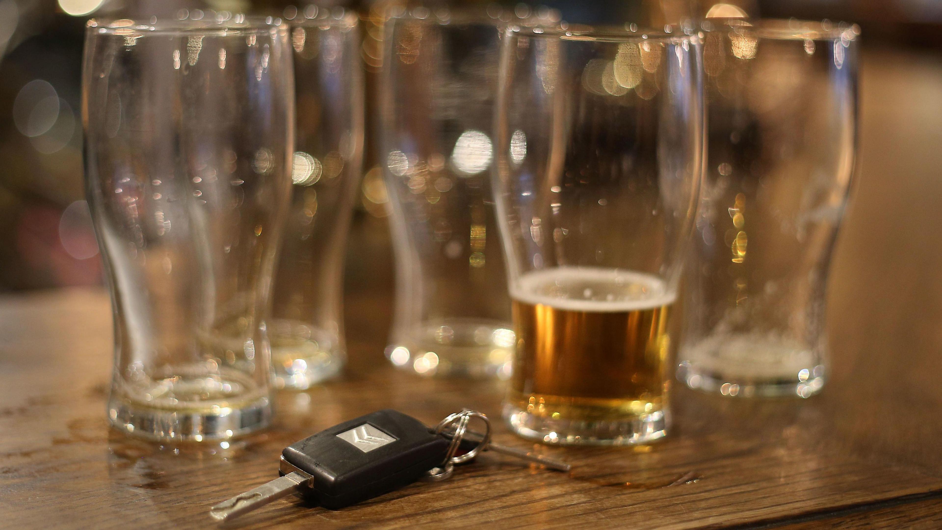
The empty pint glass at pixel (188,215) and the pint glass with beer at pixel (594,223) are 14 cm apart.
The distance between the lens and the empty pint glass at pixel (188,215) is 51 cm.
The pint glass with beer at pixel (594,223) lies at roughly 51 cm from the camera.
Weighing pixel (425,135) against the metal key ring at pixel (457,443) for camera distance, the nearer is the metal key ring at pixel (457,443).
